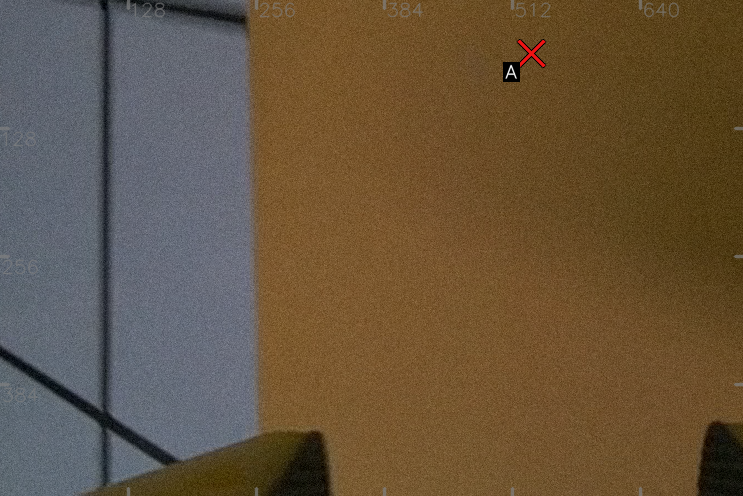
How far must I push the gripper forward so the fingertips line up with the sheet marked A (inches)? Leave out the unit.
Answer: 2.1
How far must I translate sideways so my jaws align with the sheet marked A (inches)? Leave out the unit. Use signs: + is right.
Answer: 0.1
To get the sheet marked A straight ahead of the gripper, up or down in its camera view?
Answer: up
